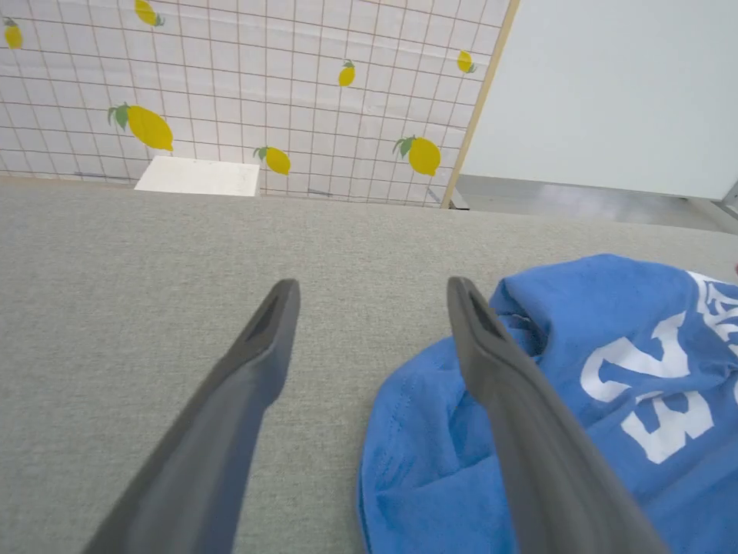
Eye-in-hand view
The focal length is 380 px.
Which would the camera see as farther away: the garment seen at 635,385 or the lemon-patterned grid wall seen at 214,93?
The lemon-patterned grid wall
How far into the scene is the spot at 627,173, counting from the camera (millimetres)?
1218 mm
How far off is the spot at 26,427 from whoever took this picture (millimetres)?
164 mm
